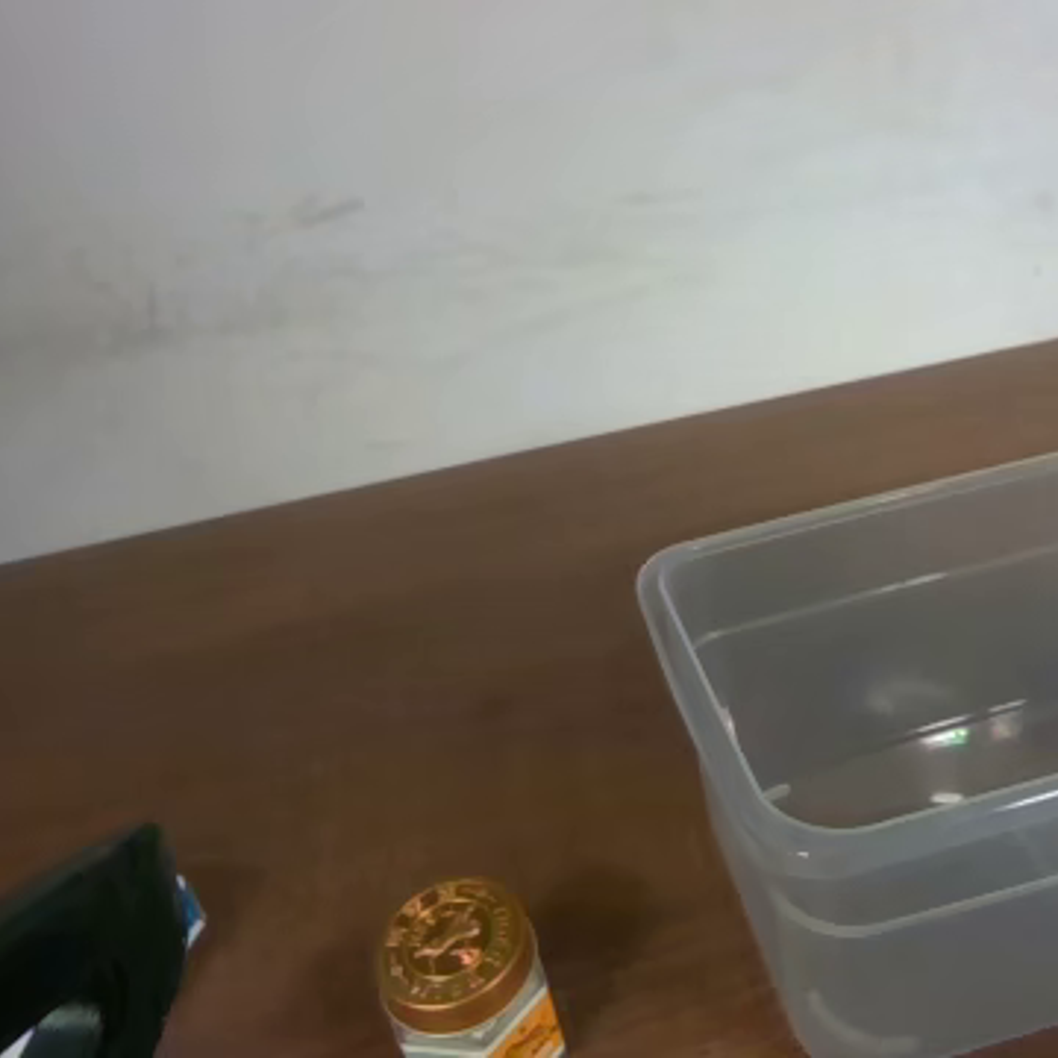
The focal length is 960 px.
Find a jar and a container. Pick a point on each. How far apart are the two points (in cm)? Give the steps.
Jar: at (465, 1000), depth ≈ 22.7 cm
Container: at (977, 656), depth ≈ 34.0 cm
Gap in the image plane ≈ 17.4 cm
Depth gap = 34.0 - 22.7 = 11.3 cm
Total distance = sqrt(gap in the image plane^2 + depth gap^2) = sqrt(17.4^2 + 11.3^2) = 20.7 cm
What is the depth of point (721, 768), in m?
0.217
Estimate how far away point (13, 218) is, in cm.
51.3
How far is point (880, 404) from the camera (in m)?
0.621
